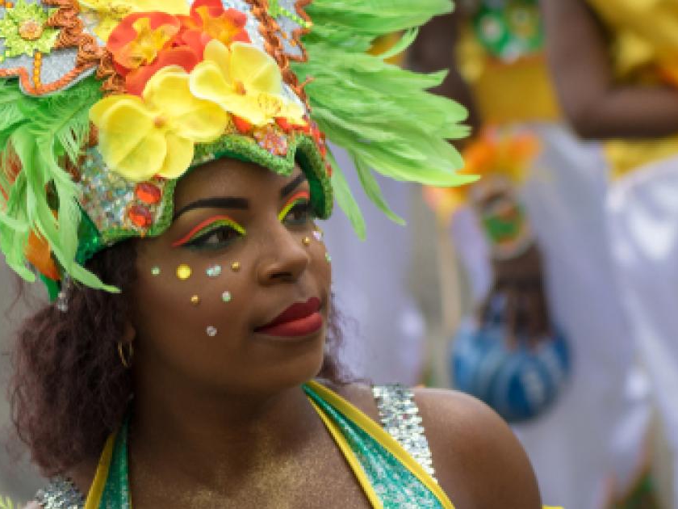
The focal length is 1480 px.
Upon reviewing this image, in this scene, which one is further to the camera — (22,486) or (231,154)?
(22,486)

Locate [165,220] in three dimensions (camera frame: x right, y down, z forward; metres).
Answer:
(-0.28, -0.05, 2.36)

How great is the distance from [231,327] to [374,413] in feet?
1.48

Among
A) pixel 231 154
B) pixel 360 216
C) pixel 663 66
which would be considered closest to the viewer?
pixel 231 154

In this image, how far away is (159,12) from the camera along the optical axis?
245cm

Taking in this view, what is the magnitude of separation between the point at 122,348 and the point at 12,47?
542 millimetres

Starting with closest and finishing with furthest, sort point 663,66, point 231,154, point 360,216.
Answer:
point 231,154 < point 360,216 < point 663,66

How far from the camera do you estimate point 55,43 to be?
2.44 m

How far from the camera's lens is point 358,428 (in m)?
2.64

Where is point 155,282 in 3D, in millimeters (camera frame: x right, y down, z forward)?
(-299, 45, 2403)

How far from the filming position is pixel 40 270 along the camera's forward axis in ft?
8.26

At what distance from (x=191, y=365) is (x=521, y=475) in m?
0.69

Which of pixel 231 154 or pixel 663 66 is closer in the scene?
pixel 231 154

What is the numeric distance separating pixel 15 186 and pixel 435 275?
6310 millimetres

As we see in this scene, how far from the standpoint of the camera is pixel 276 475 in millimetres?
2545

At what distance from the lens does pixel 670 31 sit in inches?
181

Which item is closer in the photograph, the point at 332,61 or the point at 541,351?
the point at 332,61

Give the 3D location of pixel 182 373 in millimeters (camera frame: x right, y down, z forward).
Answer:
(-261, 198, 2461)

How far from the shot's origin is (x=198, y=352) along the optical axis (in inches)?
93.6

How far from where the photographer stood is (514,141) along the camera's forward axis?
17.5 ft

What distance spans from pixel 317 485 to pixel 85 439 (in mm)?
414

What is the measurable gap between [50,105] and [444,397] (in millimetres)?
897

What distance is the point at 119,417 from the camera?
8.57ft
